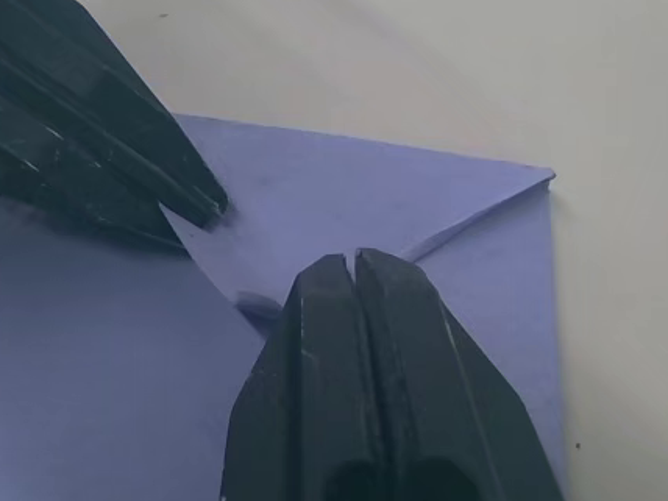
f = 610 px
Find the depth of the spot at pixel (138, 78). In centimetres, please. about 10.3 centimetres
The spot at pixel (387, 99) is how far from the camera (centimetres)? about 13.4 centimetres
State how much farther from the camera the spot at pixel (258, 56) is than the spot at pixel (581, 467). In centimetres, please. about 5.0 centimetres
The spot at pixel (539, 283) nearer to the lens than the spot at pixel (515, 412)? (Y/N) N
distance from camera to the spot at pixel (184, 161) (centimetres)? about 10.6 centimetres
